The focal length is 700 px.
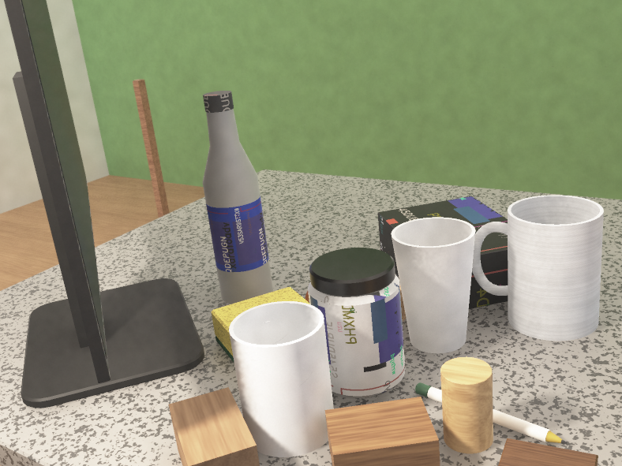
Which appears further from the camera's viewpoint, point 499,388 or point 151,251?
point 151,251

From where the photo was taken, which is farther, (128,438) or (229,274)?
(229,274)

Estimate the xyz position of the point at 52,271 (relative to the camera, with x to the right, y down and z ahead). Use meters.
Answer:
(-0.346, 0.052, 0.940)

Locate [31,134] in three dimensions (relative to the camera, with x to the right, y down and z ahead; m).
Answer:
(-0.251, -0.089, 0.632)

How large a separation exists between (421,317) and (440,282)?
0.042 m

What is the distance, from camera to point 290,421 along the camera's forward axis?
0.520 m

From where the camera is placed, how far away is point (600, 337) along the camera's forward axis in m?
0.643

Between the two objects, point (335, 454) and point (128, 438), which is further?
point (128, 438)

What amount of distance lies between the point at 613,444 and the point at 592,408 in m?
0.043

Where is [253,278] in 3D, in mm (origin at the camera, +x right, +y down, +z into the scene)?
(-63, 51, 778)

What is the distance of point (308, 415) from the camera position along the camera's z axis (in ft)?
1.718

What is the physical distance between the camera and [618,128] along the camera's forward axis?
2663 mm

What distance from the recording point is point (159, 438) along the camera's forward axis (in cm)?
57.1

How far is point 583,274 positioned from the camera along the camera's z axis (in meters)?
0.624

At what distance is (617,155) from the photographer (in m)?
2.700

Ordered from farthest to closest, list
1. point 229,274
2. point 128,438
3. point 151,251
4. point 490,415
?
point 151,251 > point 229,274 > point 128,438 > point 490,415

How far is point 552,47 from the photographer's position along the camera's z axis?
2.704 metres

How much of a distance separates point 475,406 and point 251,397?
0.163 metres

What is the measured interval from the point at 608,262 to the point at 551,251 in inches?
8.32

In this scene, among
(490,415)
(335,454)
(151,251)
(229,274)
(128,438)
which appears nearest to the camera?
(335,454)

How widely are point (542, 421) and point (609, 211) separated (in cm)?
48.2

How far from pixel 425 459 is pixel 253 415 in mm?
131

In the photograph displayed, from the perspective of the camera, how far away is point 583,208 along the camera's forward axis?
663 millimetres
